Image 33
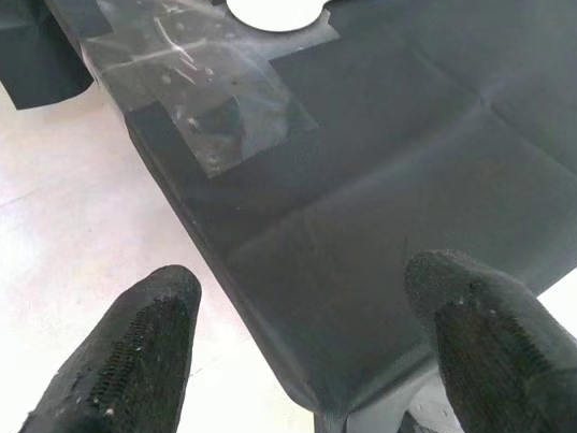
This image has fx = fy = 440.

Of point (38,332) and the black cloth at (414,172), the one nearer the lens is the black cloth at (414,172).
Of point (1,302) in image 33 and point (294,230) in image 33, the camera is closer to point (294,230) in image 33.
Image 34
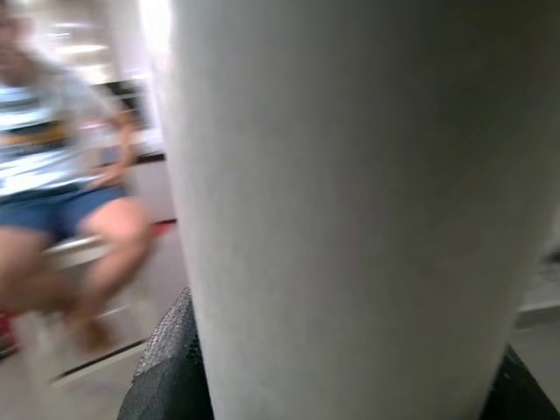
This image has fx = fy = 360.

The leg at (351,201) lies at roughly 4 centimeters from the camera.
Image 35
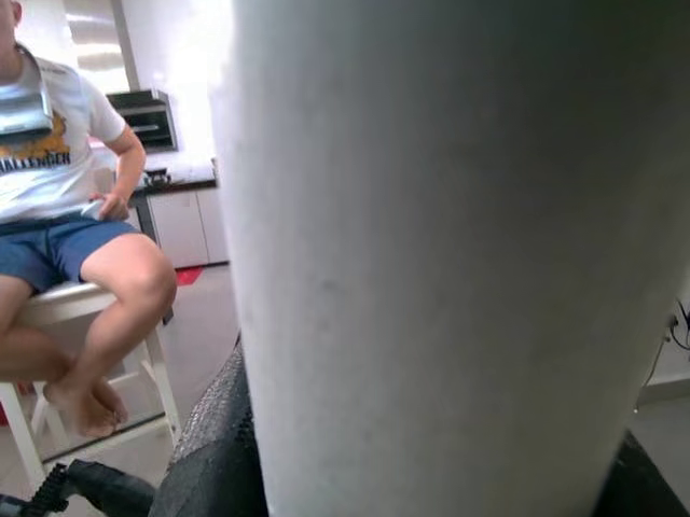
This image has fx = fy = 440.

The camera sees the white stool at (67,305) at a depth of 89 centimeters.
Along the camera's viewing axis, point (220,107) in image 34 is 4 centimeters out.
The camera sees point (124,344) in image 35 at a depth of 93 centimeters.
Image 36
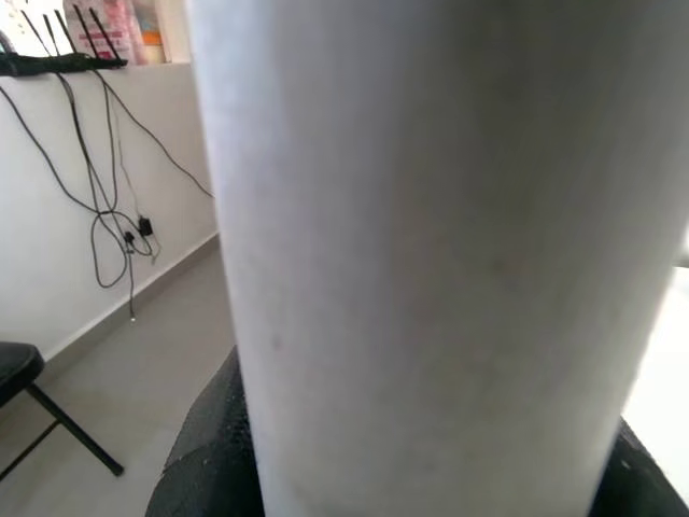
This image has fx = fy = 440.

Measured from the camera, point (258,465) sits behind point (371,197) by 2 centimeters.
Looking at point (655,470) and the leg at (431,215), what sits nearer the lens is the leg at (431,215).
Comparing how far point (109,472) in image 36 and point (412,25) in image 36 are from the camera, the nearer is point (412,25) in image 36.
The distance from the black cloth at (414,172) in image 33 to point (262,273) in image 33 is 10 centimeters.
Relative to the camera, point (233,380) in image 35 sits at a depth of 7 centimeters.
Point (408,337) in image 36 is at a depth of 5 centimeters.
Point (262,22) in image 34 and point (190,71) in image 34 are 1 centimeter apart.
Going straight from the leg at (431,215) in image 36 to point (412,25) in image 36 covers 2 centimeters.
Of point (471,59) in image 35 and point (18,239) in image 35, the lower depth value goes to point (471,59) in image 35.
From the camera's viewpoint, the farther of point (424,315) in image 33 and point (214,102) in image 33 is point (214,102) in image 33.
